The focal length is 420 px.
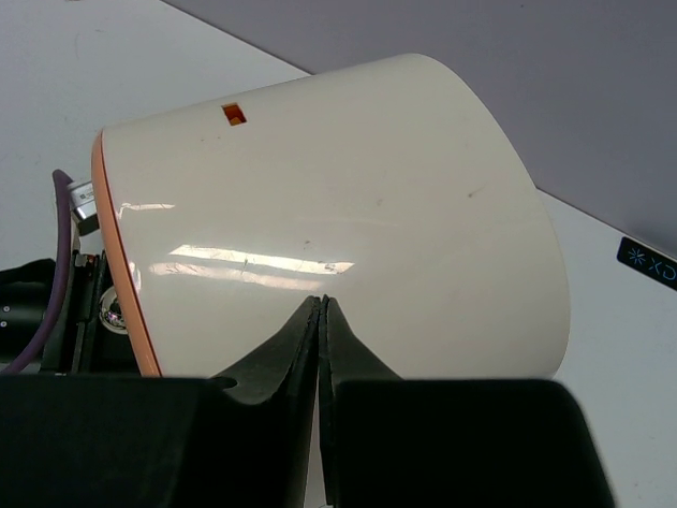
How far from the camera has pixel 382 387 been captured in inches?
1.33

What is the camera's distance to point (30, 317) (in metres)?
0.271

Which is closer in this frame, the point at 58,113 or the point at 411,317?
the point at 411,317

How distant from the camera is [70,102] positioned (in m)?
0.462

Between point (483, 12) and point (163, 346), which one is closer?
point (163, 346)

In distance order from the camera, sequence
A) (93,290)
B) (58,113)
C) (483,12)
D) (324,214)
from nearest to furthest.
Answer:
(324,214), (93,290), (483,12), (58,113)

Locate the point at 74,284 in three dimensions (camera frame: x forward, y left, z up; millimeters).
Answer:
(283, 180, -20)

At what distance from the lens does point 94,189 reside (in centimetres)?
16.0

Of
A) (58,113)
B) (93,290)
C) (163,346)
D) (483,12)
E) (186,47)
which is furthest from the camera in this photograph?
(186,47)

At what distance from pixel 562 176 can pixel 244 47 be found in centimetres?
39.8

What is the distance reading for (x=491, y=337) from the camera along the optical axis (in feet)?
0.542

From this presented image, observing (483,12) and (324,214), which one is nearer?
(324,214)

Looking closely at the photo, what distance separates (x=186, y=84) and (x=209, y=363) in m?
0.434

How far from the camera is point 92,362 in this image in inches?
10.67

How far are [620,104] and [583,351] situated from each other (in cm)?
23.1

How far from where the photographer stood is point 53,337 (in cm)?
26.5

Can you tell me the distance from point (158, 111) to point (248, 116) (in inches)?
13.56

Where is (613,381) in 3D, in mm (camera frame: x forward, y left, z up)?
(402, -267, -124)

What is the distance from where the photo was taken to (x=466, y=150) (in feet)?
0.583

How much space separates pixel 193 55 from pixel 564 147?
429mm

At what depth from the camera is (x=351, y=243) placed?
0.158 metres

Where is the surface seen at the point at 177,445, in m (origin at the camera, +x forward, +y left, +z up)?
(0.031, 0.012, -0.014)

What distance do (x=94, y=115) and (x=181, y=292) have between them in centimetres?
41.3
